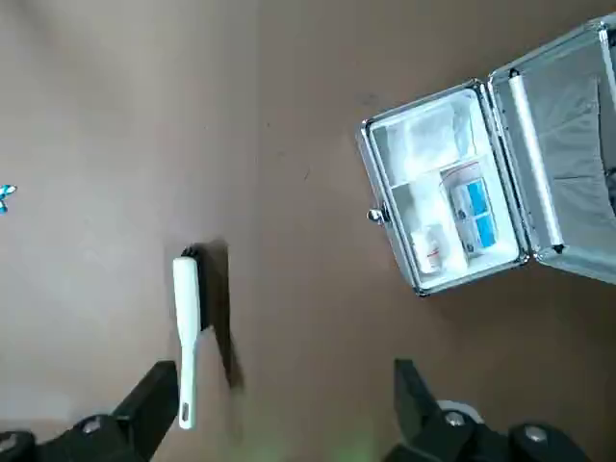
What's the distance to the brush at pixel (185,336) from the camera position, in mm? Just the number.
595
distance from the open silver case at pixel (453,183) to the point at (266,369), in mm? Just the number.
445
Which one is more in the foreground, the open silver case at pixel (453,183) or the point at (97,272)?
open silver case at pixel (453,183)
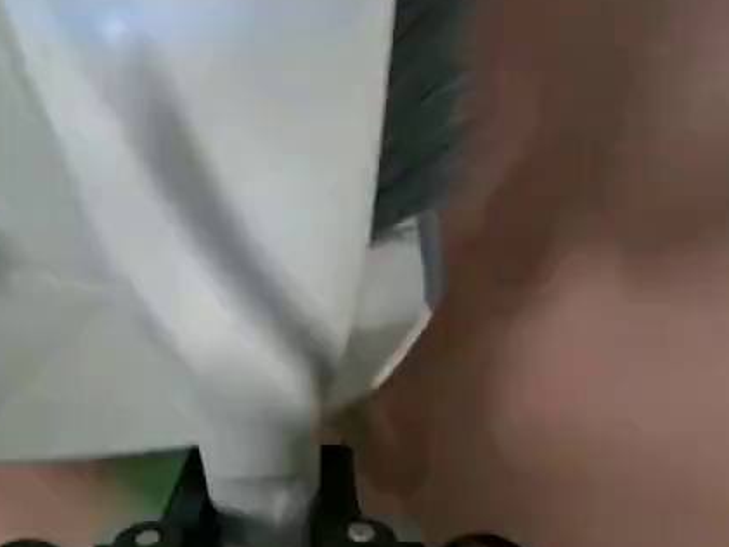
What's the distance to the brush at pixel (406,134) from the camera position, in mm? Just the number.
159
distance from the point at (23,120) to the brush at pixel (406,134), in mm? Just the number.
96
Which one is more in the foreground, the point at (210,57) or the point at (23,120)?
point at (210,57)
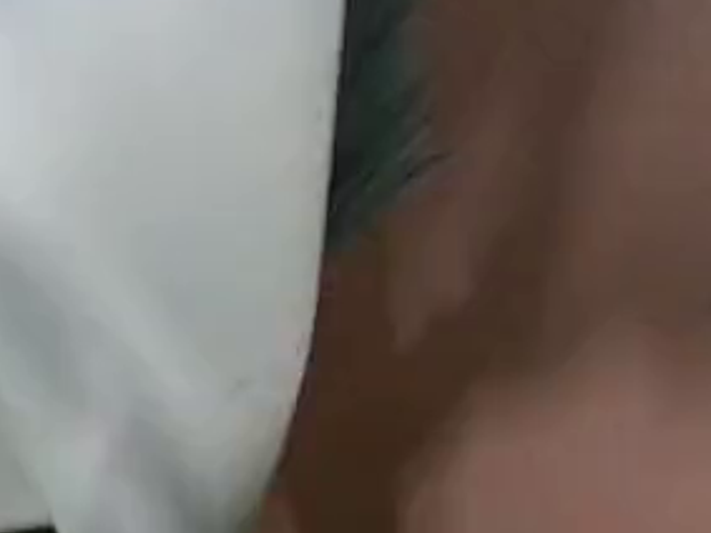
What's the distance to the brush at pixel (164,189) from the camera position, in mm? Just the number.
128
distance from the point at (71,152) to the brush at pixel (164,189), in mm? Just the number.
13
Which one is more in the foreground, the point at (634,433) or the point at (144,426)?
point at (144,426)
